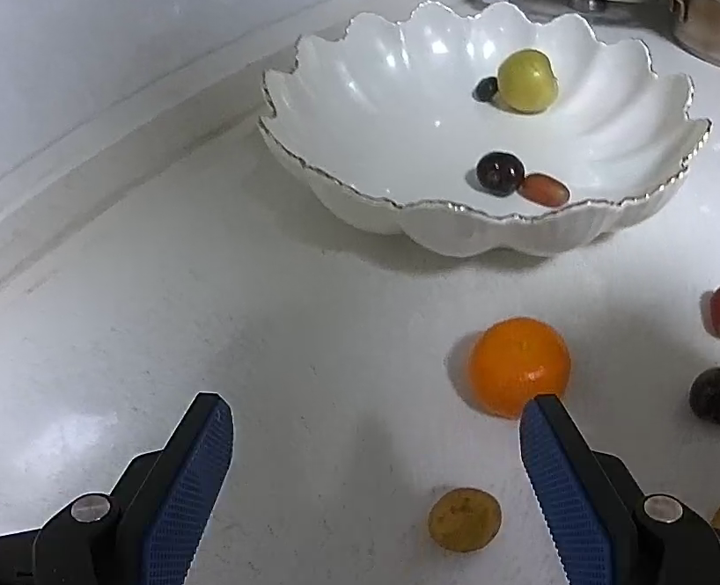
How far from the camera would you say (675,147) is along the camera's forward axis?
0.278 metres

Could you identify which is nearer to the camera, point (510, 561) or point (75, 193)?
point (510, 561)

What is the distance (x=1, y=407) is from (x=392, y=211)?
24.5cm

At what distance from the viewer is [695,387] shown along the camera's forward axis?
0.210m

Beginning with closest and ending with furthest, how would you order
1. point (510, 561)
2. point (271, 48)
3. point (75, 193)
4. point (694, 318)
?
point (510, 561), point (694, 318), point (75, 193), point (271, 48)

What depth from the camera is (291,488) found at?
0.220 meters

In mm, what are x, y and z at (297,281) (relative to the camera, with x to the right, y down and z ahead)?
(-35, -6, 302)

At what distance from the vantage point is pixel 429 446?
0.747 ft

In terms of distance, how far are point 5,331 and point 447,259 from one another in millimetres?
284

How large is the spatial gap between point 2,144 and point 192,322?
191 mm

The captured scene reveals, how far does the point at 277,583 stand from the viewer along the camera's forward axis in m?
0.192

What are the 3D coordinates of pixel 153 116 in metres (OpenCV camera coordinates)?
(-0.158, -0.132, 0.375)

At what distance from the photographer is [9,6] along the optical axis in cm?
25.5

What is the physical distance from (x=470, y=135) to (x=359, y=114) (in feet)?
0.269

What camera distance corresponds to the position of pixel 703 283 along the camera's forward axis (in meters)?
0.267

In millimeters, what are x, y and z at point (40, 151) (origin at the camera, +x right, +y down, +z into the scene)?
(-228, -97, 327)

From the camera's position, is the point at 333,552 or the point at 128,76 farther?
the point at 128,76

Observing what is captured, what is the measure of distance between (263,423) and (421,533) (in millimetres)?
88

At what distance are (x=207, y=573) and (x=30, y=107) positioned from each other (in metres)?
0.309

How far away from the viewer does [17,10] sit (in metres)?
0.261

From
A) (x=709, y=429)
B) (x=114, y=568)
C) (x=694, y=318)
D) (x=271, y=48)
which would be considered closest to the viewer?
(x=114, y=568)

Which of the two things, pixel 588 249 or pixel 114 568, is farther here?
pixel 588 249

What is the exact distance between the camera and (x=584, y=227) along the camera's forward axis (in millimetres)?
233
